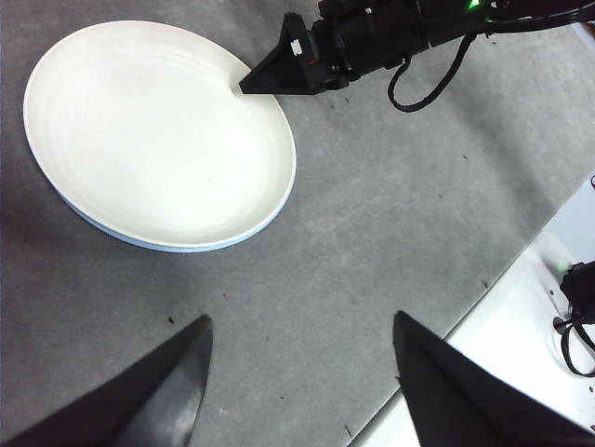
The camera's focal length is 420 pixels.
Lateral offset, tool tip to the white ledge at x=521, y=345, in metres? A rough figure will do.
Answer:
I'd say 0.22m to the right.
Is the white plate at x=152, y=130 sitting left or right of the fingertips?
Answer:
Left, that's it.
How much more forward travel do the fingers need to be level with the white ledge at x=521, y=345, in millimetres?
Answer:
I'd say 264mm.
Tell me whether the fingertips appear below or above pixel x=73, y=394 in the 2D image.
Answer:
In the 2D image, the fingertips are above pixel x=73, y=394.
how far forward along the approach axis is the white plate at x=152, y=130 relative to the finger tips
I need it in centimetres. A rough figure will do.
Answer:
Close to 25cm.
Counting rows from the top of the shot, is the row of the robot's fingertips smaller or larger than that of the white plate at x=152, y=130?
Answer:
The row number is larger for the robot's fingertips.
